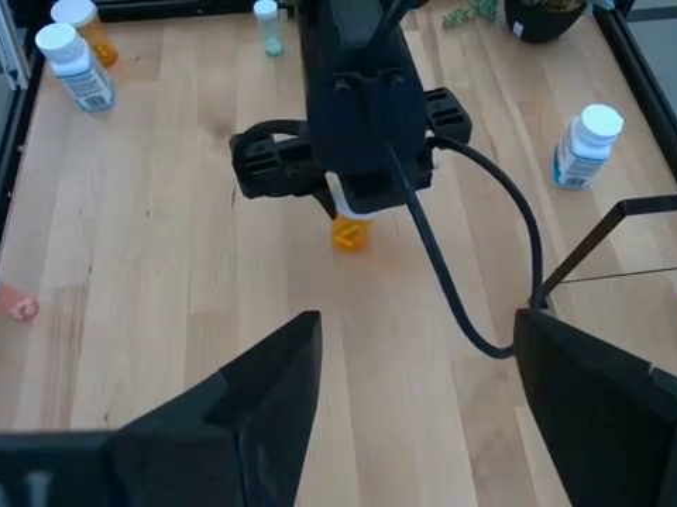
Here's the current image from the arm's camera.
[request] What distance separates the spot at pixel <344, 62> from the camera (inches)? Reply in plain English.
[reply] The spot at pixel <344, 62> sits 7.9 in from the camera.
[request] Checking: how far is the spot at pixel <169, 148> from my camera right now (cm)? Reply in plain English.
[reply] The spot at pixel <169, 148> has a depth from the camera of 52.3 cm.
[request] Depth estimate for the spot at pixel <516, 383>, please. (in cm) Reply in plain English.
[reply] The spot at pixel <516, 383> sits 39.1 cm from the camera.
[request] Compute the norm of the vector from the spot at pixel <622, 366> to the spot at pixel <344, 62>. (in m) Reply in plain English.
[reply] The vector from the spot at pixel <622, 366> to the spot at pixel <344, 62> has a length of 0.172 m.
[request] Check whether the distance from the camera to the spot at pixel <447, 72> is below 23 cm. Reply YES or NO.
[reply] NO
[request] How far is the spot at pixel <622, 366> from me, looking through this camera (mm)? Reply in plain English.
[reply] Relative to the camera, the spot at pixel <622, 366> sits at a depth of 70 mm.
